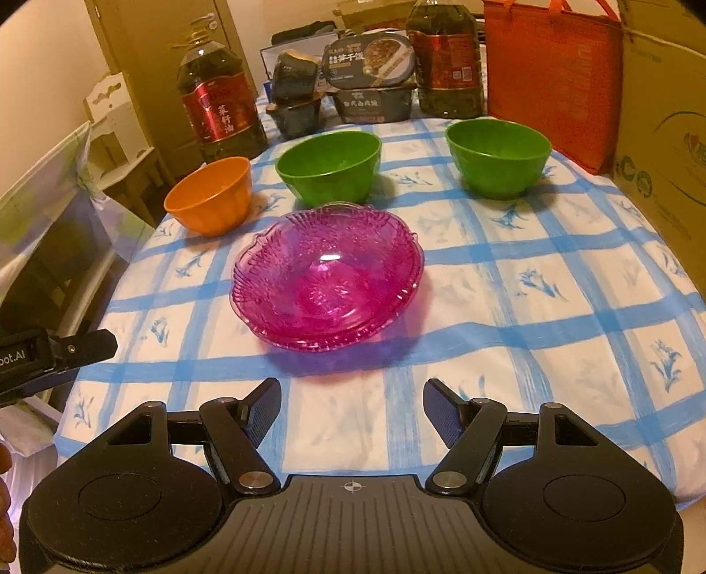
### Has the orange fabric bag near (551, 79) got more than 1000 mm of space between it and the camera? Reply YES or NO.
NO

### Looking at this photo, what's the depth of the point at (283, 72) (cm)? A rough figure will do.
The point at (283, 72) sits 55 cm from the camera.

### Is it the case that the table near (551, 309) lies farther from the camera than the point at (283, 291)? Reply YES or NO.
NO

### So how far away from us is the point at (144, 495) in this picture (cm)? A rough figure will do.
The depth of the point at (144, 495) is 4 cm.

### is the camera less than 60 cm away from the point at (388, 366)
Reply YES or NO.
YES

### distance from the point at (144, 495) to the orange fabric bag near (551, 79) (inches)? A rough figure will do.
The actual distance between the point at (144, 495) and the orange fabric bag near (551, 79) is close to 26 in.

